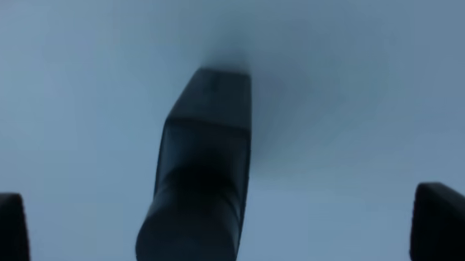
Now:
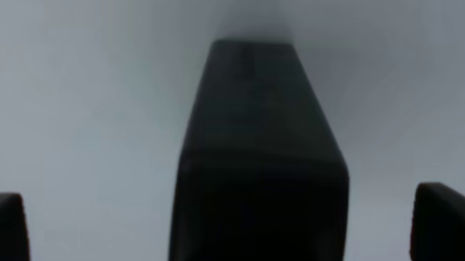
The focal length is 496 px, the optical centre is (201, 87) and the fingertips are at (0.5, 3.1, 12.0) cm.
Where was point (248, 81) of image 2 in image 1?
[208, 91]
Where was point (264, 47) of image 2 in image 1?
[229, 75]
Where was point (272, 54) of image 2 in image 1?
[232, 79]
